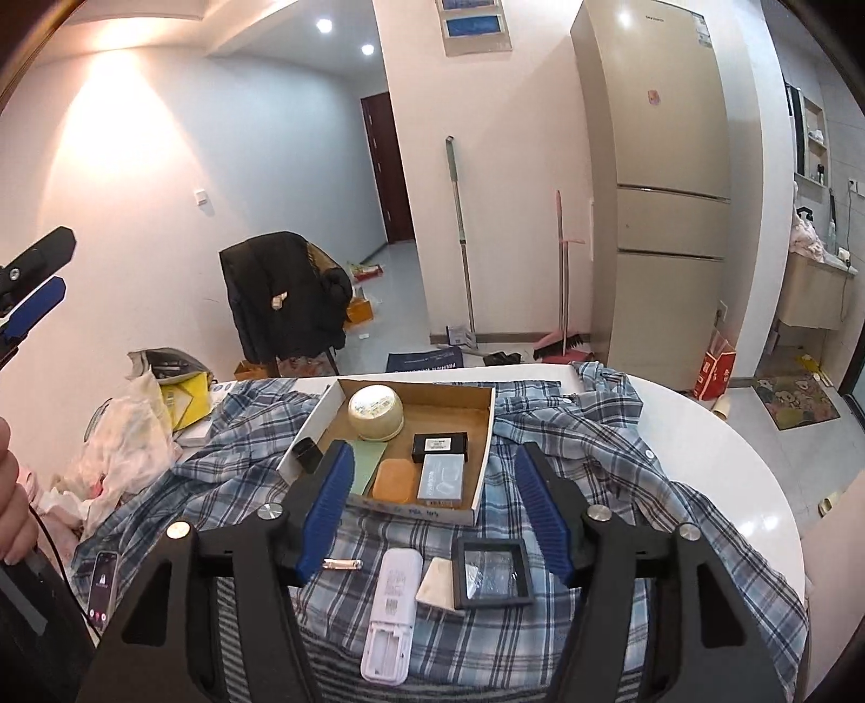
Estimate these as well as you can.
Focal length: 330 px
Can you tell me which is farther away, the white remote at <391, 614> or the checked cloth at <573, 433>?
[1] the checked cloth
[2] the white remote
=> 1
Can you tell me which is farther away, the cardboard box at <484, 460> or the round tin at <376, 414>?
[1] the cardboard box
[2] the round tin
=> 2
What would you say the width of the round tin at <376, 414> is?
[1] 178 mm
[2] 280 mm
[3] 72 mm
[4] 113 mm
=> 3
